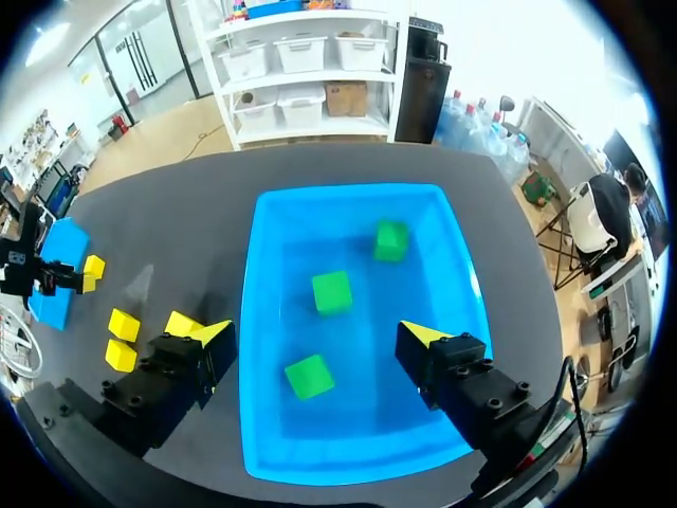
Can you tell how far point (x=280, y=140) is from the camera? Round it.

147 cm.

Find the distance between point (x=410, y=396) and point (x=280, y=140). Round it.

164 cm.

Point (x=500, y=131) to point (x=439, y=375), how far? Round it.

155 cm.

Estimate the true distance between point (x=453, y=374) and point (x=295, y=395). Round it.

16 cm.

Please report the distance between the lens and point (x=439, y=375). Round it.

7 cm.

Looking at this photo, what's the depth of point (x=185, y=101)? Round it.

230 cm.

